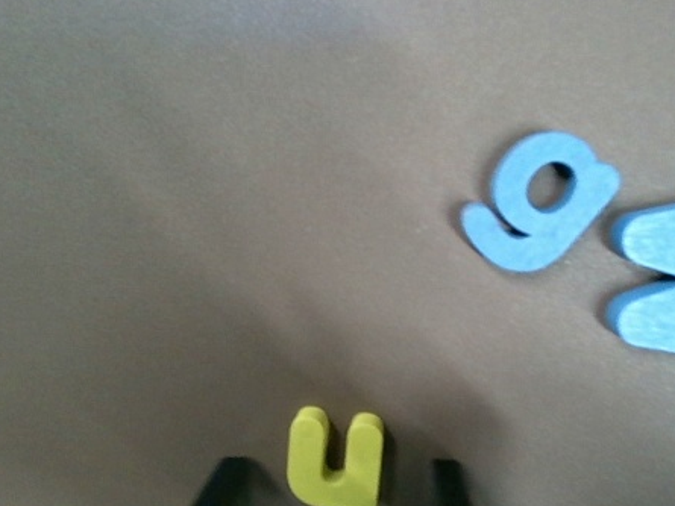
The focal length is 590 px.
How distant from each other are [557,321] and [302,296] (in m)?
0.06

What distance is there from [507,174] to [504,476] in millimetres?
77

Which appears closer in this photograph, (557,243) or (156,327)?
(557,243)

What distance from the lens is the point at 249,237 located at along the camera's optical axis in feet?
0.47

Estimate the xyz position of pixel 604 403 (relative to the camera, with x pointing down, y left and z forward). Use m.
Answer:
(0.037, -0.066, 0.140)

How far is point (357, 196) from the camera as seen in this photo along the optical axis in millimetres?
140

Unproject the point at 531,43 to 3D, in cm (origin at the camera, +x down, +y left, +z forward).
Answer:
(-4.7, -4.3, 13.1)

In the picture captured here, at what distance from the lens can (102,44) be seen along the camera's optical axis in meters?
0.14

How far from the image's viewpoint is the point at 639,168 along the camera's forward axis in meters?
0.13

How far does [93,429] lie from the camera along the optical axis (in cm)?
15.7

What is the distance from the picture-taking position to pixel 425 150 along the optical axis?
0.14 meters

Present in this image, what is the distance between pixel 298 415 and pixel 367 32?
9.2cm

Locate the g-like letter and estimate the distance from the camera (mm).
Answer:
[543, 202], 135 mm

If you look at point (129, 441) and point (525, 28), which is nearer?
point (525, 28)

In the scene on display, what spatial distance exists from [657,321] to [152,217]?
4.81 inches

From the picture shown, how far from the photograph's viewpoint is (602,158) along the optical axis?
5.21 inches

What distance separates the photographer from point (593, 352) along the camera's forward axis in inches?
5.45
